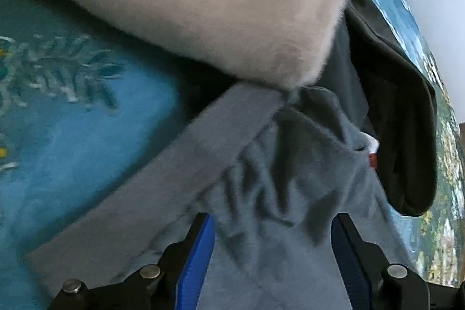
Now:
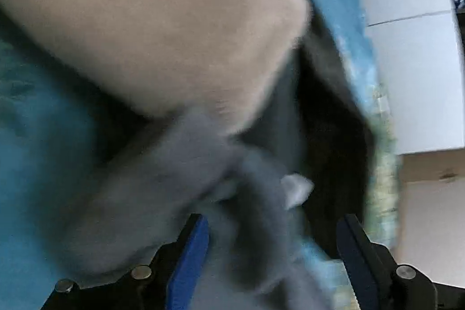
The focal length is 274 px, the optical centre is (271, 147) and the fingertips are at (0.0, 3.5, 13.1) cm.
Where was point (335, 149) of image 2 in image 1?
[397, 105]
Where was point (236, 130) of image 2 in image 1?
[312, 77]
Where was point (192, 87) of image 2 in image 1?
[270, 42]
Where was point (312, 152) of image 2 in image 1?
[375, 109]
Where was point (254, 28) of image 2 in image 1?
out of view
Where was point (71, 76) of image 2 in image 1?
[156, 52]
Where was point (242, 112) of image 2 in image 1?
[315, 58]
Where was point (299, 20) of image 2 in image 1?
out of view
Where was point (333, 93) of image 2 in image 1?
[386, 51]
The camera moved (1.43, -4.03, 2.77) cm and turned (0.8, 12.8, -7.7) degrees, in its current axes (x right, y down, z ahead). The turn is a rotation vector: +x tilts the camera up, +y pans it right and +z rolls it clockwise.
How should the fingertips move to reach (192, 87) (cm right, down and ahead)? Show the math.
Same point in image 1: (270, 42)
Lens distortion: too large to triangulate
Depth by eye ~ 15.6 cm
Right of the camera ~ -4.7 cm
Down from the camera ~ -3.6 cm
Offset = (right, down, depth) - fingertips = (-4.7, -3.6, 15.6) - (0.0, 3.5, 13.1) = (-4.7, -7.1, 2.5) cm
Would closing now pinch that exact spot? no
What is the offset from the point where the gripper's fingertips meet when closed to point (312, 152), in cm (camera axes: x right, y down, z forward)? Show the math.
Same point in image 1: (375, 109)
Lens distortion: small
Without the rotation = (375, 109) rotated by (-0.8, -12.8, 7.7) degrees = (313, 124)
Shift in y = 124 - 152 = -28 px
Pixels from centre = 124 - 147 = -23 px
Depth = (focal length * move down - pixels from centre * move ahead) / shift = (274 * (-4.03) - (-23) * 2.77) / (-28) = (-1104.22 - (-63.71)) / (-28) = -1040.51 / (-28) = 37.2 cm
Right of the camera = (x - centre x) * depth / focal length = (312 - 271) * 37.2 / 274 = 5.6 cm
Down from the camera = (y - centre y) * depth / focal length = (152 - 147) * 37.2 / 274 = 0.7 cm
Offset = (right, down, depth) - fingertips = (5.6, 0.7, 37.2) - (0.0, 3.5, 13.1) = (5.6, -2.8, 24.1) cm
Would closing now pinch that exact spot? no
